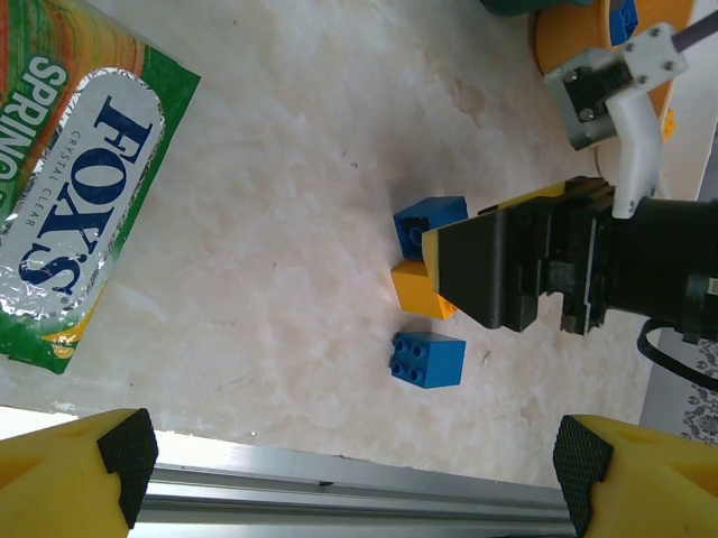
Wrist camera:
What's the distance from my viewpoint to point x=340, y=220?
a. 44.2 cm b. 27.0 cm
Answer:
b
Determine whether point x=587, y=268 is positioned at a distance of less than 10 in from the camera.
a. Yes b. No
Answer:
a
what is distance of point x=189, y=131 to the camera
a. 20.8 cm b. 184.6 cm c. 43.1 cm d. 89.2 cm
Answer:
a
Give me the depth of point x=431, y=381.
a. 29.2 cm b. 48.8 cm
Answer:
a
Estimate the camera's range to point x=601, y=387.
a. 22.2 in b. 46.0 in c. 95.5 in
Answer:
a
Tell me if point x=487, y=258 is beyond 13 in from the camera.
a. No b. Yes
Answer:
a
